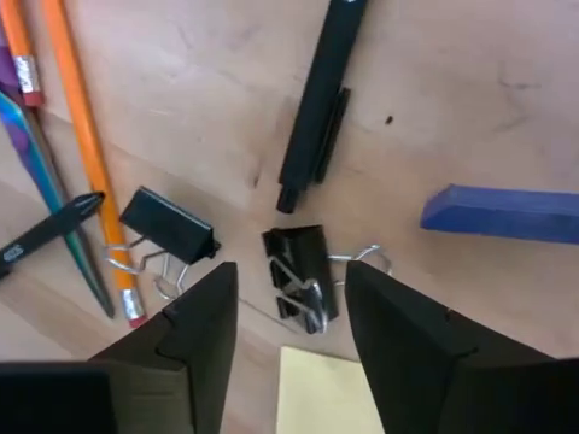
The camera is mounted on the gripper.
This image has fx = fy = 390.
Question: To bring the blue block at [537, 217] and the gripper together by moving only the gripper, which way should it go in the camera view: right or left?
(A) left (B) right
Answer: (B)

Question: Taking image rows numbered from the bottom, is the row of the black pen at [319, 98] minus the row of the small black binder clip at [298, 277] positive or negative?
(A) positive (B) negative
Answer: (A)

